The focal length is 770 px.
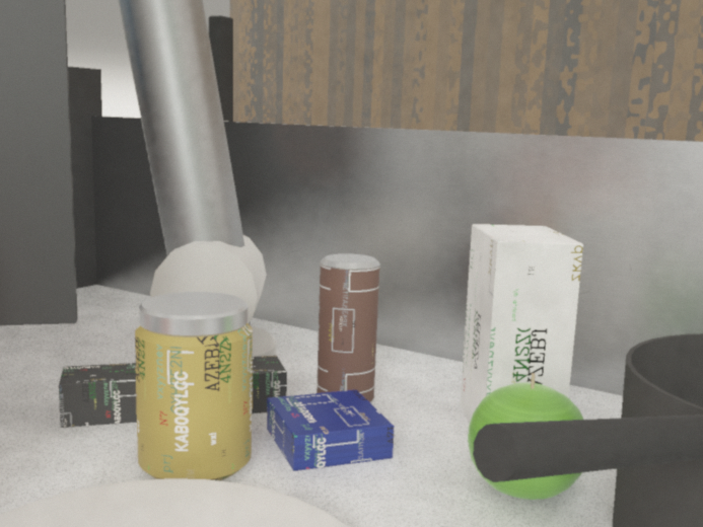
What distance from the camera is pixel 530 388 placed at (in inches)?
20.79

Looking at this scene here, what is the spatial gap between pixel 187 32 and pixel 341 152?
24.8cm

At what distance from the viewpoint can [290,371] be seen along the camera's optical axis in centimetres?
78.3

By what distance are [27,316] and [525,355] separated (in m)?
0.361

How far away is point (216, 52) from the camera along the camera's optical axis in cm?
215.7

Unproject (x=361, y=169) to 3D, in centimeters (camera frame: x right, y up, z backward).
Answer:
(1.2, 10.6, -86.8)

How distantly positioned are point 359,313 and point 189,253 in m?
0.167

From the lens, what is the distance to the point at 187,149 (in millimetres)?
697

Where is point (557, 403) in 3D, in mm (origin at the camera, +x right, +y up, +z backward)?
(139, -95, -514)

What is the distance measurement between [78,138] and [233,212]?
1.514ft

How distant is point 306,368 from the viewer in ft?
2.607

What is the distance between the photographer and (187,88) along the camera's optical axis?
2.264ft

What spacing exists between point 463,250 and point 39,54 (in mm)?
478

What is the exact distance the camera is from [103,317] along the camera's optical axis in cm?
96.2

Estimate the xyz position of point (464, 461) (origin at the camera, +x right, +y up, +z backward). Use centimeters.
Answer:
(8.7, -15.3, -58.8)

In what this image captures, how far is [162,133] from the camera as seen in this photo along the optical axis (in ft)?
2.284

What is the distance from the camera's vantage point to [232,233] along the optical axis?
730mm
